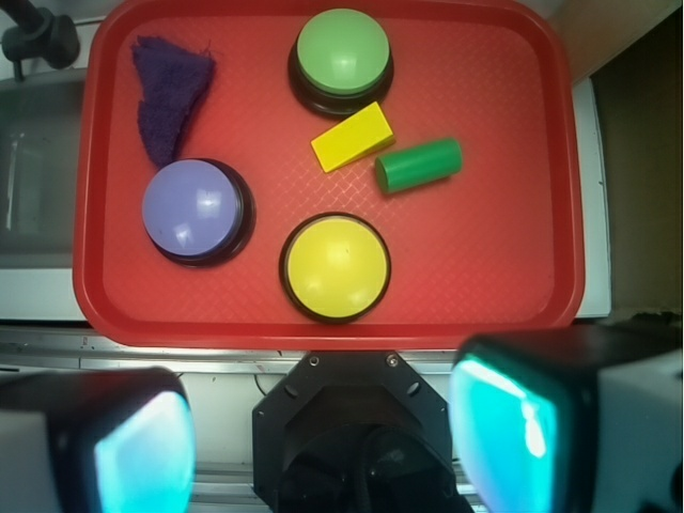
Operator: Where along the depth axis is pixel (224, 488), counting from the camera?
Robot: 26.9 cm
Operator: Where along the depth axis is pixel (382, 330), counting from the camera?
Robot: 27.0 cm
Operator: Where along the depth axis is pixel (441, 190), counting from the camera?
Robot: 28.5 cm
